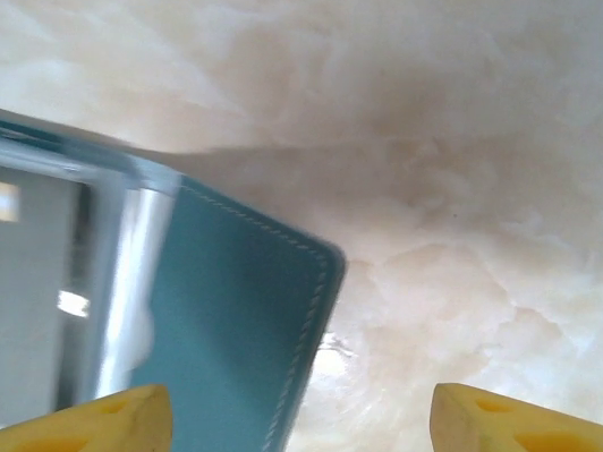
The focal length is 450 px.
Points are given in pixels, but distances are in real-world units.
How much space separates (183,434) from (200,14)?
134mm

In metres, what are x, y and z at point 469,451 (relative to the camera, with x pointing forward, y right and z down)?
(0.073, 0.028, 0.038)

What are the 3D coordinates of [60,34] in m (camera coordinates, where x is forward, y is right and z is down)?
(0.129, -0.070, -0.055)

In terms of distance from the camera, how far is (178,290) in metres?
0.142

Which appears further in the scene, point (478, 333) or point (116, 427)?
point (478, 333)

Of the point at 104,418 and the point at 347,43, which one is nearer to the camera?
the point at 104,418

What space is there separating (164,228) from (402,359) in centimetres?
9.1

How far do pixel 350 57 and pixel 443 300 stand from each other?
0.271 ft

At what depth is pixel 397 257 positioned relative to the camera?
14.4 cm

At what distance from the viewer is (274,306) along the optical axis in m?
0.141

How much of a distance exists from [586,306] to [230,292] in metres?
0.119

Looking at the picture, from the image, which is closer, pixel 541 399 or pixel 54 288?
pixel 54 288

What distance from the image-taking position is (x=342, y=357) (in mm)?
152

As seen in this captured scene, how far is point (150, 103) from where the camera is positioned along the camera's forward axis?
133 millimetres

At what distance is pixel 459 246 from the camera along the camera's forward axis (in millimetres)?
143

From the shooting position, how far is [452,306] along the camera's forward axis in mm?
148

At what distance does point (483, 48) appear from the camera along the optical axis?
130 millimetres

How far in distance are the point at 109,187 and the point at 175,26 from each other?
52 mm

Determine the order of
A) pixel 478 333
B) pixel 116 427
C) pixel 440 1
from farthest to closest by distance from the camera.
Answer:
pixel 478 333 > pixel 440 1 > pixel 116 427

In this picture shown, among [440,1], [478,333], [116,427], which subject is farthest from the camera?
[478,333]

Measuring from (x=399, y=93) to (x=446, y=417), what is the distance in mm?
90

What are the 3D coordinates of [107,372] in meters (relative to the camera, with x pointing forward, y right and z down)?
(0.145, -0.064, 0.048)

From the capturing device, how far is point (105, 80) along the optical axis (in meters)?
0.132
